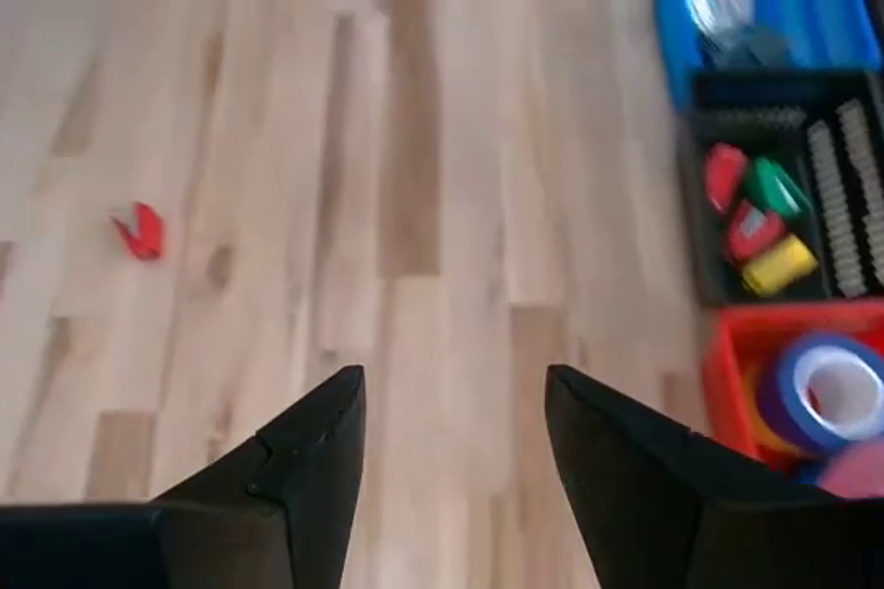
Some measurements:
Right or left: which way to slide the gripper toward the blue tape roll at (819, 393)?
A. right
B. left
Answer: A.
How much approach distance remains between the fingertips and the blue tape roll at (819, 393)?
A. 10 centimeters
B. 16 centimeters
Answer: B.
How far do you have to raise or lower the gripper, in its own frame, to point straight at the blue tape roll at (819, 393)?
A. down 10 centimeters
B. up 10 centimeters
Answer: A.
